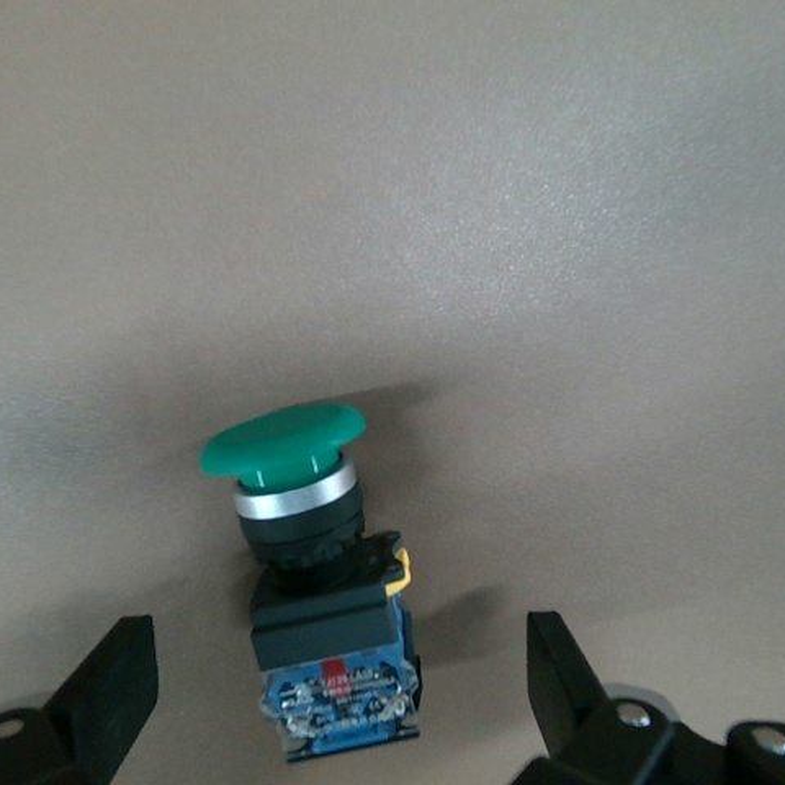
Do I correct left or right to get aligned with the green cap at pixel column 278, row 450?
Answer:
Measured against the claw, the green cap at pixel column 278, row 450 lies left.
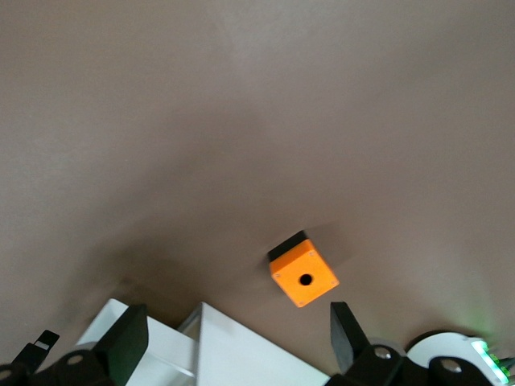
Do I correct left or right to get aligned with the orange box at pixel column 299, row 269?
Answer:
Measured against the claw, the orange box at pixel column 299, row 269 lies right.
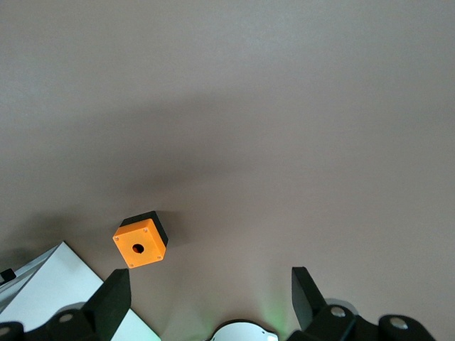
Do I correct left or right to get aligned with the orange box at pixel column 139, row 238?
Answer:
Measured against the claw, the orange box at pixel column 139, row 238 lies left.
